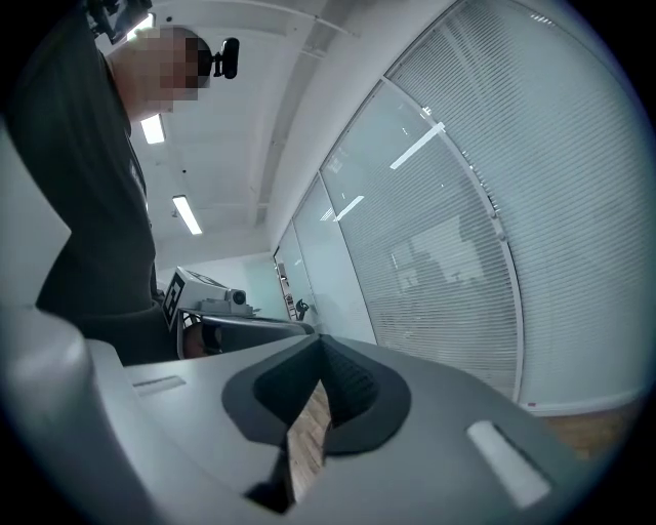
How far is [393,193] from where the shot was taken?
40.30 inches

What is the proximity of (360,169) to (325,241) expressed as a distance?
952 mm

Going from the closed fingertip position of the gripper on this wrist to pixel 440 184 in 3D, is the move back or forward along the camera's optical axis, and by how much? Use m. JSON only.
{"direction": "forward", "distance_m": 0.631}

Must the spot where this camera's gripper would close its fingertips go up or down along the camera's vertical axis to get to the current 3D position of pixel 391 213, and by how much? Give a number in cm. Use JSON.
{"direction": "up", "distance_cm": 40.4}

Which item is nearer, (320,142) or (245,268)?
(320,142)

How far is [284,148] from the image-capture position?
2.330 metres

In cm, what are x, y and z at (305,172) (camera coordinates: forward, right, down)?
(192.6, -29.0, -119.6)

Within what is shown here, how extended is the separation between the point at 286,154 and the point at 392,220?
228.9 centimetres

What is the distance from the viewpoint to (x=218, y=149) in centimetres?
186.5

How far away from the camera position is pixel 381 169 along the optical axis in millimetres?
1045

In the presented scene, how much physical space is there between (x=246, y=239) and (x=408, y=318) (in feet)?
14.427

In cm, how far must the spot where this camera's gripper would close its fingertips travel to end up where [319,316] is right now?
253.8

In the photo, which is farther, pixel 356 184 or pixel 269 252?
pixel 269 252

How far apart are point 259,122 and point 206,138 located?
0.852 metres

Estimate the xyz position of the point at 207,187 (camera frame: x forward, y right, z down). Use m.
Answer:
(2.431, -2.355, -1.453)

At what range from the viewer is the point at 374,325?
56.57 inches

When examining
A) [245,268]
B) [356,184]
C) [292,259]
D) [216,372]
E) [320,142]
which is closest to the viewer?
[216,372]

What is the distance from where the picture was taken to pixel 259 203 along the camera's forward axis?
3468 millimetres

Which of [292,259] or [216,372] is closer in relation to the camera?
[216,372]

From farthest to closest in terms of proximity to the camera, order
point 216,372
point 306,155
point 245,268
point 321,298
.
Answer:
point 245,268, point 321,298, point 306,155, point 216,372

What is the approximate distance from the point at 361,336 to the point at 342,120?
7.462 ft

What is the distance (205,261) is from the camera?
3.539 metres

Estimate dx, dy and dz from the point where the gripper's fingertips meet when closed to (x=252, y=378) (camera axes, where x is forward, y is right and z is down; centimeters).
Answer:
(-5.6, -2.3, -0.5)

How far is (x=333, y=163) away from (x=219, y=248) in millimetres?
3872

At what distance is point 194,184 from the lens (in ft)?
7.219

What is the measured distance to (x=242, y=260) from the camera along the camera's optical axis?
3.980 m

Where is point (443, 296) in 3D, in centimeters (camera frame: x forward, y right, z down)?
(84.6, 74.3, 23.0)
